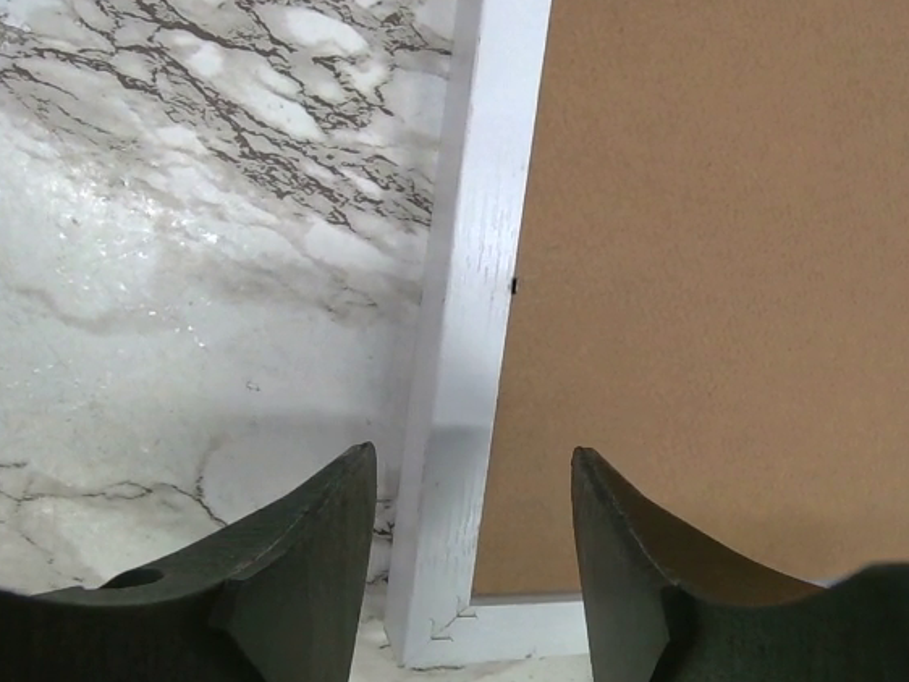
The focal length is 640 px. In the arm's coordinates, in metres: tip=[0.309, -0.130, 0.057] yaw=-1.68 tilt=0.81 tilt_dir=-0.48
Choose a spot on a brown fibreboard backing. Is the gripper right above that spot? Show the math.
Brown fibreboard backing: pixel (764, 304)
Spot straight below the gripper: (451, 444)
Error right in the picture ≈ 0.106 m
Error up in the picture ≈ 0.036 m
Picture right, in the arm's axes = (cos(yaw), sin(yaw)) = (cos(-1.68), sin(-1.68)) = (-0.109, -0.994)
Picture up, in the arm's axes = (-sin(yaw), cos(yaw)) = (0.994, -0.109)
Move = error right × picture right + error up × picture up = 0.106 × (-0.109, -0.994) + 0.036 × (0.994, -0.109) = (0.024, -0.109) m
Goal = tip + move = (0.309, -0.130) + (0.024, -0.109) = (0.333, -0.239) m
Distance to move = √(0.024² + (-0.109)²) = 0.112 m
Lined up (within 0.02 m)? 0.112 ≥ 0.02, so no
